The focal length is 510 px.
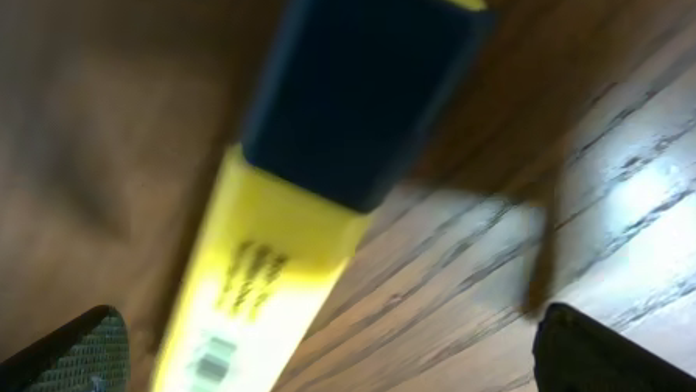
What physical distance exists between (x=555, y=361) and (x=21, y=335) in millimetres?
134

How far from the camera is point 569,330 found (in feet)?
0.284

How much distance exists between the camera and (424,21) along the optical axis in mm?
58

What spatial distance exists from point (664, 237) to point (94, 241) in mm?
113

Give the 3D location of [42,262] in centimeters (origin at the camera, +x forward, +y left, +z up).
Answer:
(11.8, 7.3, -1.6)

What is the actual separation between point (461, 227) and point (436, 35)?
0.145ft

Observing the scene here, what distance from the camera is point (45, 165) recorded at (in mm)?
101

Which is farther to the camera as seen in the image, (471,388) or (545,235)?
(471,388)

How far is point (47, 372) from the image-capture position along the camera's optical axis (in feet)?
0.232

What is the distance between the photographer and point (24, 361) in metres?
0.070

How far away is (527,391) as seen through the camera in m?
0.117

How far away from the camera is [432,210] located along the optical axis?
0.305 feet

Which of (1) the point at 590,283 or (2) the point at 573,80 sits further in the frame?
(1) the point at 590,283

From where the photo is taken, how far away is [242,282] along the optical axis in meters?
0.089

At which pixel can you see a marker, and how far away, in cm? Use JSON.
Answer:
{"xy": [330, 150], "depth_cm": 7.0}

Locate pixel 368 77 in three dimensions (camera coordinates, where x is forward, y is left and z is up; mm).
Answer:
(63, -3, 15)

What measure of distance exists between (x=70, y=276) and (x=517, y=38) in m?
0.111
